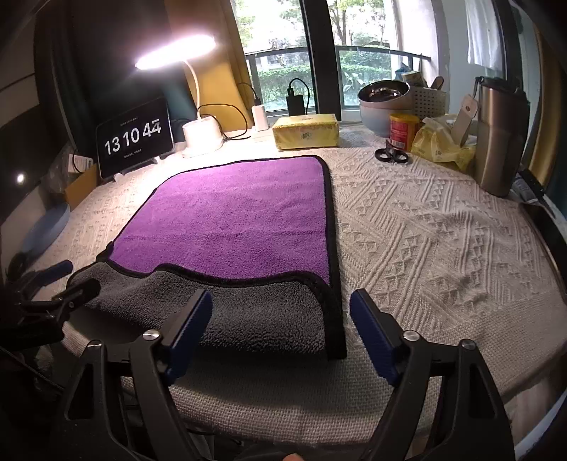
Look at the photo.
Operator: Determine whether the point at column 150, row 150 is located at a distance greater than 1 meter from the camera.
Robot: No.
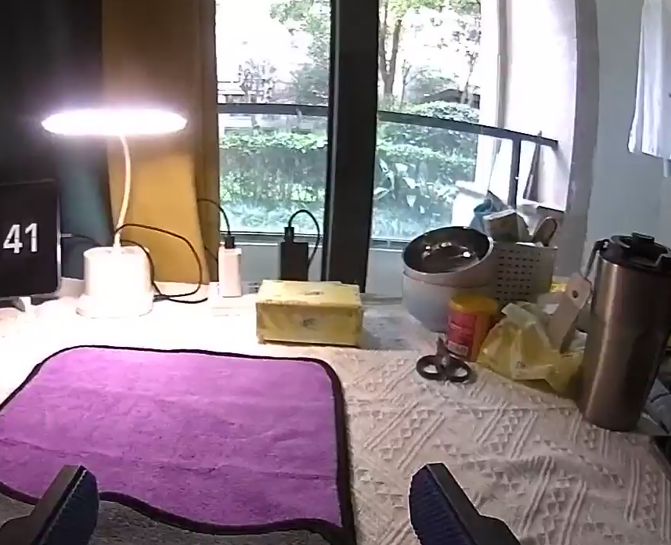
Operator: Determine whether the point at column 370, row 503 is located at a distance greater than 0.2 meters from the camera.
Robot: Yes.
